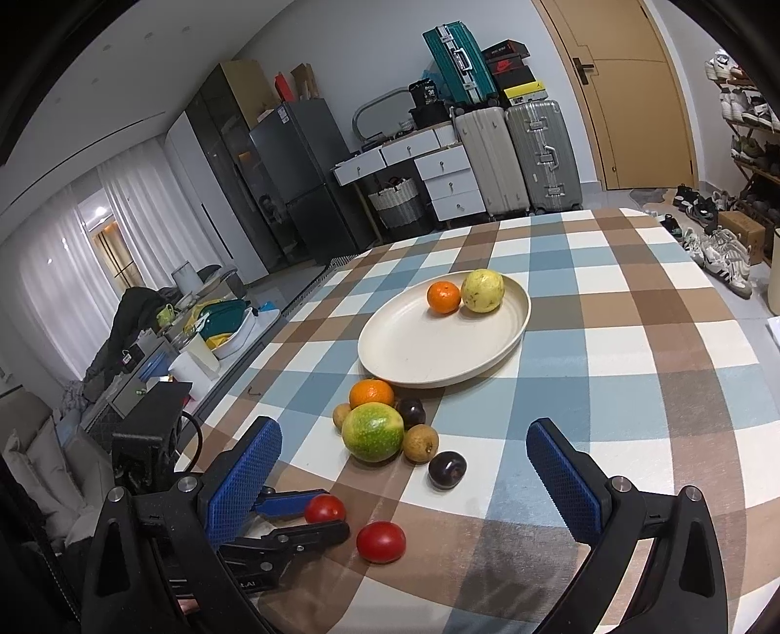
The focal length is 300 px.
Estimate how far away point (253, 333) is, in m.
0.947
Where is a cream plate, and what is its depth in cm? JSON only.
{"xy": [410, 346], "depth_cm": 36.2}
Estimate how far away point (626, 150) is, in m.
1.863
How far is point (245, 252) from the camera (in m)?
3.537
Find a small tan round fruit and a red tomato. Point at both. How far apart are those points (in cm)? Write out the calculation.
Small tan round fruit: pixel (420, 441), depth ~ 22.2 cm
Red tomato: pixel (380, 540), depth ~ 16.6 cm
Gap in the image plane ~ 6.2 cm
Depth gap = 22.2 - 16.6 = 5.6 cm
Straight-line distance = sqrt(gap in the image plane**2 + depth gap**2) = sqrt(6.2**2 + 5.6**2) = 8.4 cm
